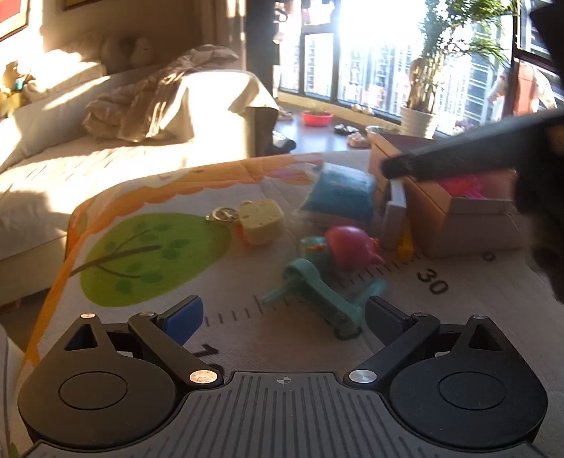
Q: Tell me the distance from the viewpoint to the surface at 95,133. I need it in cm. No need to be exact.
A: 82 cm
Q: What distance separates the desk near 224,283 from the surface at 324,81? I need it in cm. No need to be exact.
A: 346 cm
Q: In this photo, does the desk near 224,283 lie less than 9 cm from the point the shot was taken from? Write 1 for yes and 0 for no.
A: 0
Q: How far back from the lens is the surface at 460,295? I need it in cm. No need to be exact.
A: 20 cm
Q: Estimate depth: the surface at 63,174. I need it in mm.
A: 643 mm
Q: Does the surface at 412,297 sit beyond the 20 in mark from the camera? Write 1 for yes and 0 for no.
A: 0
